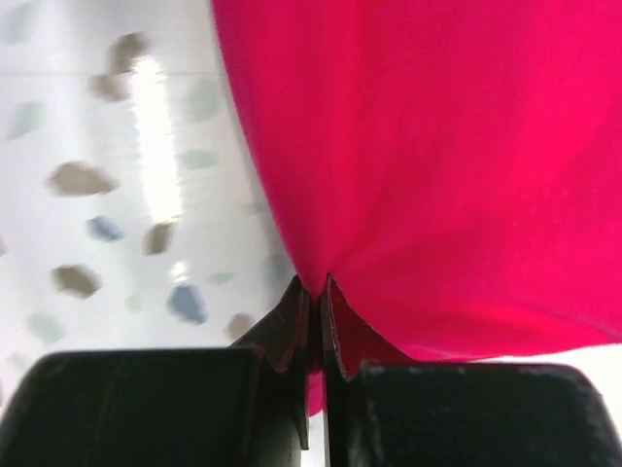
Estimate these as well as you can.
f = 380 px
What's the depth of the shirt near (437,165) in this frame, in centimetres?

Estimated at 14 cm.

What's the depth of the spot at pixel (76,99) in this frame, in centimetres?

Estimated at 12 cm.

What's the depth of the spot at pixel (160,293) in this frame, in centimetres?

Estimated at 15 cm.

What's the depth of the spot at pixel (380,95) in this frame, in centimetres?

Estimated at 13 cm.

What's the depth of the spot at pixel (280,106) in this frame, in centimetres?

Estimated at 13 cm.

